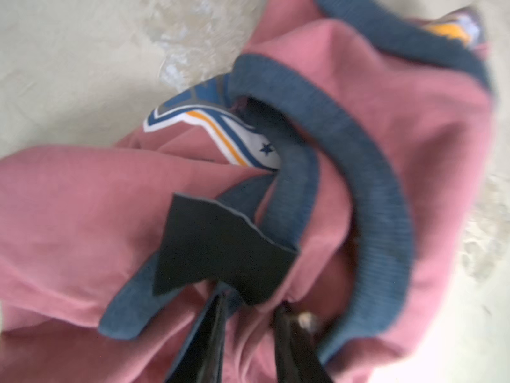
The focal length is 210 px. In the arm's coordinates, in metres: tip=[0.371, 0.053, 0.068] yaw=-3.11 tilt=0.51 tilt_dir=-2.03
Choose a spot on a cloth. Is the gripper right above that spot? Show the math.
Cloth: at (386, 133)
Where the gripper would land: (248, 309)
Error right in the picture ≈ 0.044 m
Error up in the picture ≈ 0.069 m
Picture right, in the arm's axes = (cos(yaw), sin(yaw)) = (cos(-3.11), sin(-3.11)) = (-1.000, -0.032)
Picture up, in the arm's axes = (-sin(yaw), cos(yaw)) = (0.032, -1.000)
Move = error right × picture right + error up × picture up = 0.044 × (-1.000, -0.032) + 0.069 × (0.032, -1.000) = (-0.042, -0.070) m
New position = tip + move = (0.371, 0.053) + (-0.042, -0.070) = (0.329, -0.017) m
Distance to move = √((-0.042)² + (-0.070)²) = 0.082 m
Lined up (within 0.02 m)? 0.082 ≥ 0.02, so no
